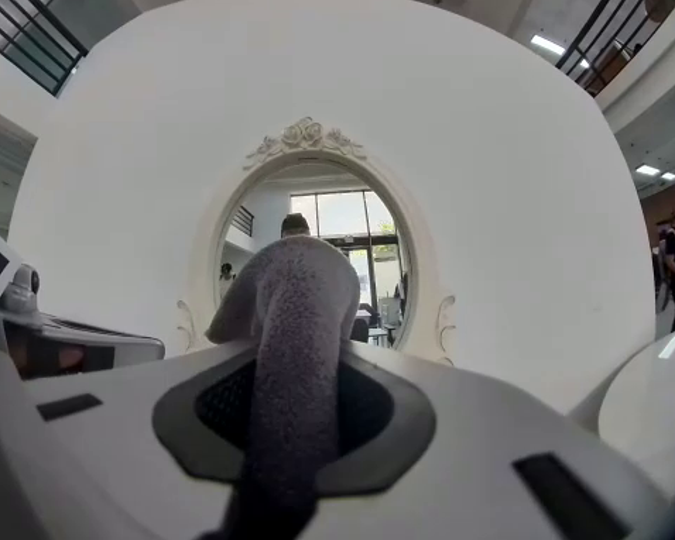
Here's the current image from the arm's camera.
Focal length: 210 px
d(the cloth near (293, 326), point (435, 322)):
42.9cm
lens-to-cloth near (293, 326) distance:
8.0cm
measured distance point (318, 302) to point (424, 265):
40.8cm
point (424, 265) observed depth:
44.5cm
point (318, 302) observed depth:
8.4cm
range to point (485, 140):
48.9cm
